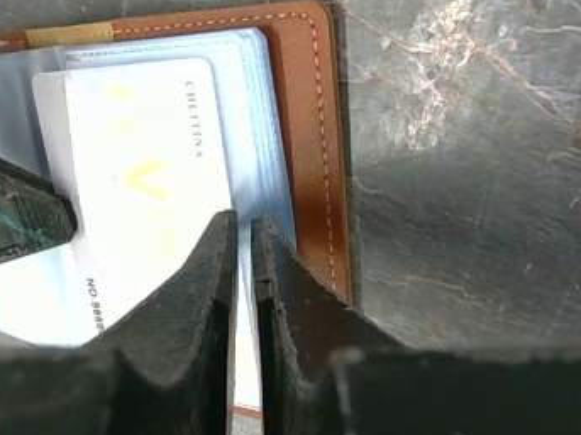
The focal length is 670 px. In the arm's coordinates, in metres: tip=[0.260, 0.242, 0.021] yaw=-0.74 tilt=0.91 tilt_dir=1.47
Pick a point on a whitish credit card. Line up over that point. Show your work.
Whitish credit card: pixel (136, 181)
Where the gripper would land: (274, 215)
Error right in the image: about -0.033 m
Error up in the image: about 0.006 m
Image right, in the arm's axes = (cos(yaw), sin(yaw)) = (cos(-0.74), sin(-0.74)) = (0.738, -0.674)
Image up, in the arm's axes = (-sin(yaw), cos(yaw)) = (0.674, 0.738)
Move = error right * image right + error up * image up = -0.033 * (0.738, -0.674) + 0.006 * (0.674, 0.738) = (-0.020, 0.027) m
Target = tip + move = (0.260, 0.242) + (-0.020, 0.027) = (0.240, 0.269) m
Length of the move = sqrt((-0.020)^2 + 0.027^2) = 0.034 m
Lined up to begin with (within 0.02 m)? 0.034 >= 0.02, so no
